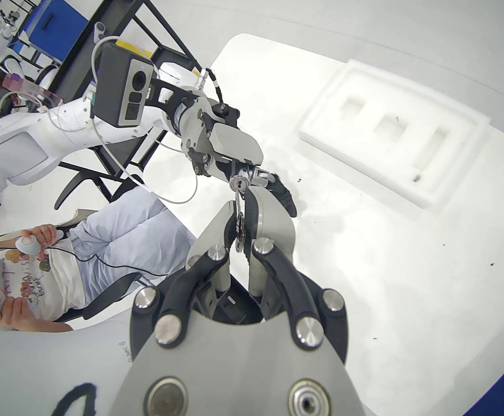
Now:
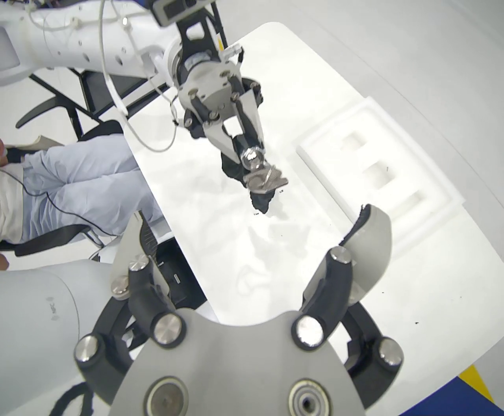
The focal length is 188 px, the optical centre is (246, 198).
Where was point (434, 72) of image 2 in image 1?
[410, 13]
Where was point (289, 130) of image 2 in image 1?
[287, 122]
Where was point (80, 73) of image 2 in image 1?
[94, 147]
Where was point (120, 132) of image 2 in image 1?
[141, 184]
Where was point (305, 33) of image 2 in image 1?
[271, 32]
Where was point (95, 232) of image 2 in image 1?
[146, 276]
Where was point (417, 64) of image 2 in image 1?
[389, 12]
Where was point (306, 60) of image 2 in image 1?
[279, 53]
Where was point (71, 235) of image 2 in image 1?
[127, 285]
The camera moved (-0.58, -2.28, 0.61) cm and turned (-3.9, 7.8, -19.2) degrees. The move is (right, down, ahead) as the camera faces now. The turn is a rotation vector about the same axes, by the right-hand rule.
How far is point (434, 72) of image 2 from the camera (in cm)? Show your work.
Match in image 1: (410, 13)
Lens distortion: too large to triangulate
Estimated depth ≈ 99.9 cm
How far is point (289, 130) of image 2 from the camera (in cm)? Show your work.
Match in image 1: (287, 122)
Lens distortion: small
Without the rotation = (287, 122) rotated by (3.9, -7.8, 19.2) degrees = (287, 123)
Disparity in y = 123 − 130 = -7 px, too small to triangulate
Estimated depth ≈ 49.0 cm
